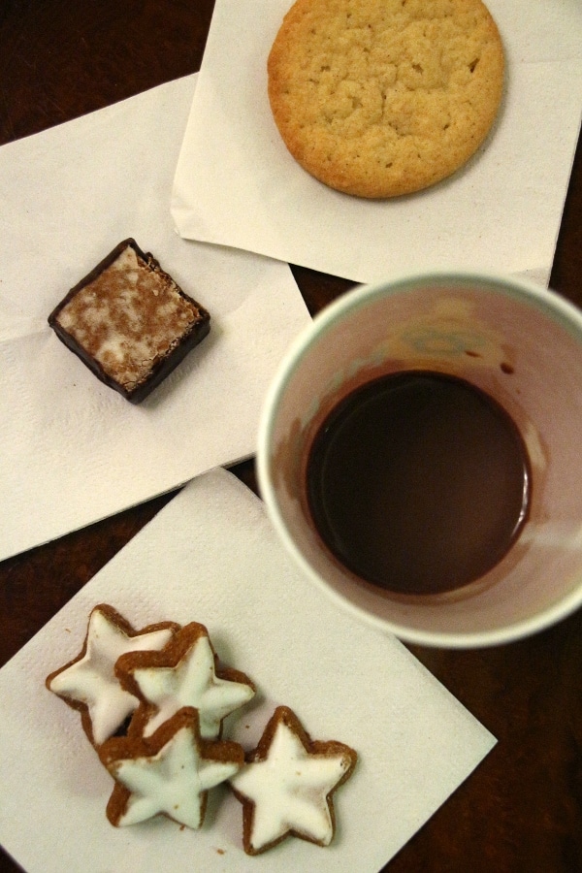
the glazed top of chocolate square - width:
3.3 centimeters
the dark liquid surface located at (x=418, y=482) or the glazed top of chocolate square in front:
the dark liquid surface
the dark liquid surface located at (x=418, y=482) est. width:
5.7 centimeters
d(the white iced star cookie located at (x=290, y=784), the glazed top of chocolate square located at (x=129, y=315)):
14.8 centimeters
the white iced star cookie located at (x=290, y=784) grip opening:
3.8 centimeters
